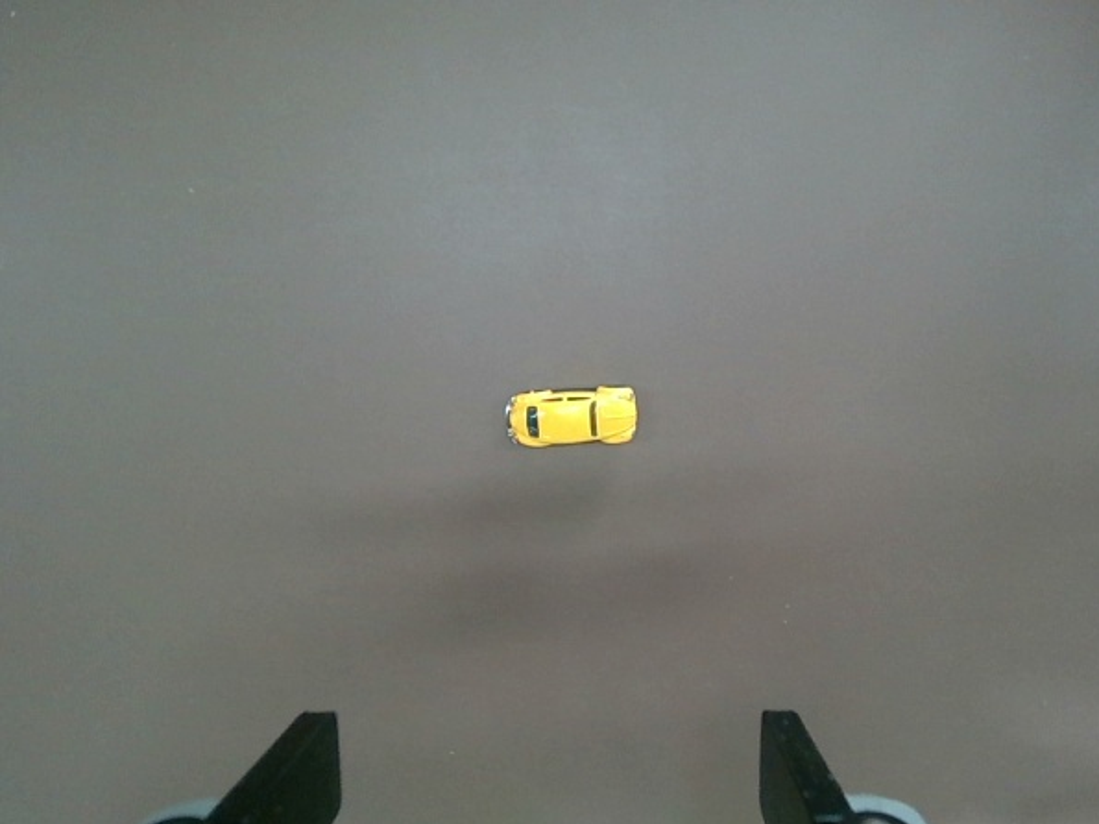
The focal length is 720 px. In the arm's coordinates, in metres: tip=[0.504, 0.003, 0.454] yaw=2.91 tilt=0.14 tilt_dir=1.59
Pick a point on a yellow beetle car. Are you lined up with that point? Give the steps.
Yellow beetle car: pixel (547, 416)
Where the gripper would land: (564, 410)
Error right in the image ≈ -0.014 m
Error up in the image ≈ -0.004 m
Image right, in the arm's axes = (cos(yaw), sin(yaw)) = (cos(2.91), sin(2.91)) = (-0.973, 0.230)
Image up, in the arm's axes = (-sin(yaw), cos(yaw)) = (-0.230, -0.973)
Move = error right × image right + error up × image up = -0.014 × (-0.973, 0.230) + (-0.004) × (-0.230, -0.973) = (0.015, 0.001) m
Goal = tip + move = (0.504, 0.003) + (0.015, 0.001) = (0.519, 0.004) m
Length of the move = √(0.015² + 0.001²) = 0.015 m
Lined up (within 0.02 m)? 0.015 < 0.02, so yes
